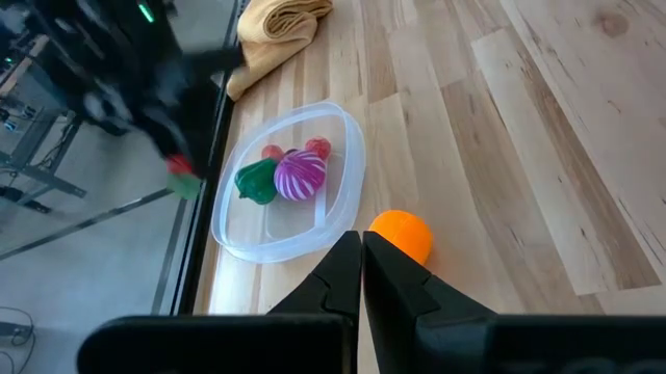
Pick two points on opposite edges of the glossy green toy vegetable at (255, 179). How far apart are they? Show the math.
Actual size ≈ 4.3 cm
Endpoints: (255, 162), (255, 203)
Size in the image = 203 − 162 = 41 px
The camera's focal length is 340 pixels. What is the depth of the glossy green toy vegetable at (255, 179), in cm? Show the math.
Distance = focal length × actual size / size in the image = 340 × 4.3 / 41 = 35.7 cm
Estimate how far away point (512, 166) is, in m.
0.27
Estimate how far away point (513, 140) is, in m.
0.28
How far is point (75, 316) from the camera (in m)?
2.10
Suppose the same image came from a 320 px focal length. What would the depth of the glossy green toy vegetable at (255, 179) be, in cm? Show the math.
Distance = focal length × actual size / size in the image = 320 × 4.3 / 41 = 33.6 cm
